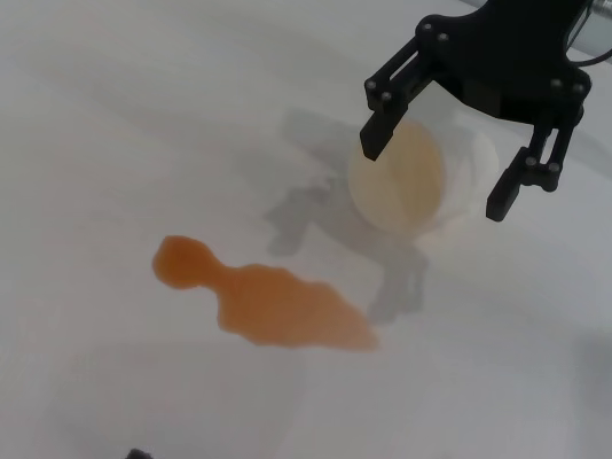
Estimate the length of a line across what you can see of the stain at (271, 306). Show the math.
Actual size ≈ 11.8 cm
Endpoints: (154, 269), (378, 341)
Size in the image = sqrt((378 - 154)^2 + (341 - 269)^2) = 235 px
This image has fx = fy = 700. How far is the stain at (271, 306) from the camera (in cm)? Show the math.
Distance = focal length * actual size / size in the image = 700 * 11.8 / 235 = 35.1 cm
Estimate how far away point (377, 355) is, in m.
0.35
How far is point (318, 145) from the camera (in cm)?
48.9
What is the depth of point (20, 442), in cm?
26.1
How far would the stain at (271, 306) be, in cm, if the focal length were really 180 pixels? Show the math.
Distance = focal length * actual size / size in the image = 180 * 11.8 / 235 = 9.0 cm
